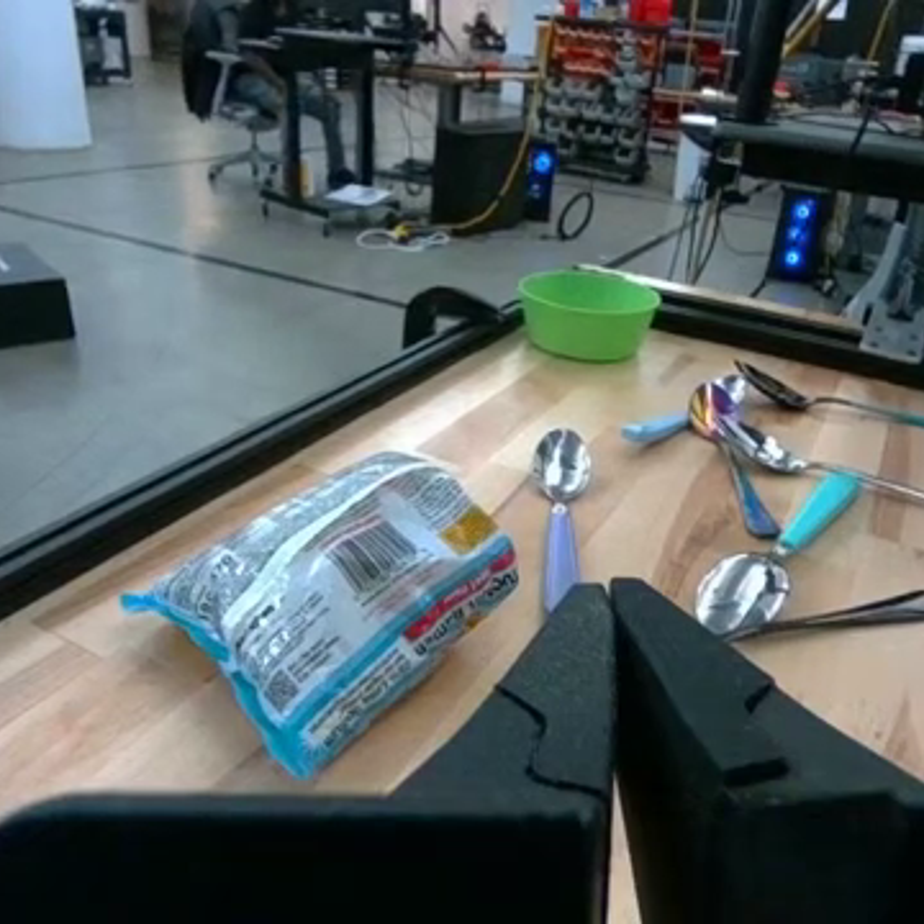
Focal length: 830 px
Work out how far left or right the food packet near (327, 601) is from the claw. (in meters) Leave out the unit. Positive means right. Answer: -0.081
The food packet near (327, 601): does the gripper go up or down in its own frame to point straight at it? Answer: down
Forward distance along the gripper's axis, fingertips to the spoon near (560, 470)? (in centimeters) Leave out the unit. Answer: 36.0
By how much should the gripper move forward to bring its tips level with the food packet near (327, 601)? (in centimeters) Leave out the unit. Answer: 16.4
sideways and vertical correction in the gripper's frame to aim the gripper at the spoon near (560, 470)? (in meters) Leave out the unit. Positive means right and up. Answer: 0.009, -0.111
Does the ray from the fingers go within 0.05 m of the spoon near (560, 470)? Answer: no
